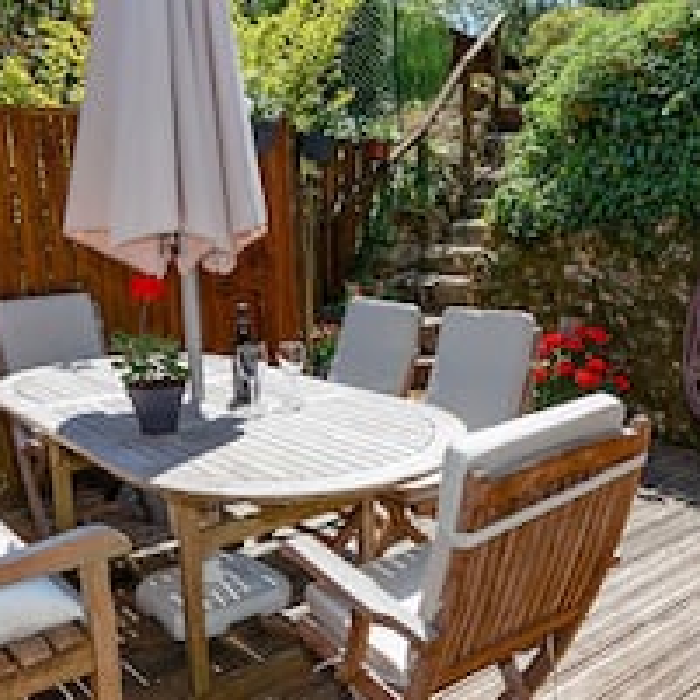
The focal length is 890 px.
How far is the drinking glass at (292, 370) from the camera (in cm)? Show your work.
Edge pixels: (290, 341), (294, 409)
Real size ≈ 27.3 cm
Size in the image = √((294 − 290)² + (409 − 341)²) = 68 px
Distance = focal length × real size ÷ size in the image = 890 × 27.3 ÷ 68 = 357.3 cm
